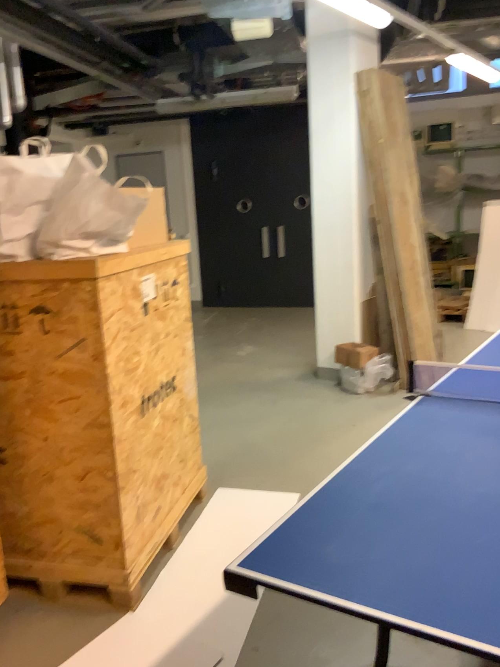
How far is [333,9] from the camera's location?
3710 millimetres

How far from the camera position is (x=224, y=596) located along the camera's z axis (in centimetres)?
250

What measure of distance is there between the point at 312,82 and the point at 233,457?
3009 mm

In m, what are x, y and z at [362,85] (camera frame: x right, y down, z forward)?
(0.87, -1.91, 4.85)

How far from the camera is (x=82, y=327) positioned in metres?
2.28

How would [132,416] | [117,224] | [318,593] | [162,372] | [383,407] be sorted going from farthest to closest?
1. [383,407]
2. [162,372]
3. [132,416]
4. [117,224]
5. [318,593]

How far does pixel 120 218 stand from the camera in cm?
222

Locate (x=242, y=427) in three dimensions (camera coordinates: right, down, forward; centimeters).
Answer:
(-6, 67, 443)

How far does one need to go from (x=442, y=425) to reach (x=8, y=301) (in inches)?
63.5

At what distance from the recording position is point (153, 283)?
9.25 feet

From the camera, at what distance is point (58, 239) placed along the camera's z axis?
2.21 metres

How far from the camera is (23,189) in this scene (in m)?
2.22

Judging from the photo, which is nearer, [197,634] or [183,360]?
[197,634]

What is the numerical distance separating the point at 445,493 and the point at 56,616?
165 cm

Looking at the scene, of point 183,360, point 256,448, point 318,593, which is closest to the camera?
point 318,593

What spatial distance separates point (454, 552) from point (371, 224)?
382 cm

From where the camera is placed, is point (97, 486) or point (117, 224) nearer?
point (117, 224)

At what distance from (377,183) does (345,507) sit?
3662 millimetres

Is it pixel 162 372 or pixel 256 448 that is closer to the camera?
pixel 162 372

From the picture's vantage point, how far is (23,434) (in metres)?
2.40

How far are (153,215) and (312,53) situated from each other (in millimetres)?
2864

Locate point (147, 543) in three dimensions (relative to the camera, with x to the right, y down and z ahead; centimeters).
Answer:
(-45, 92, 276)

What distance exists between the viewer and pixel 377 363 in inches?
195
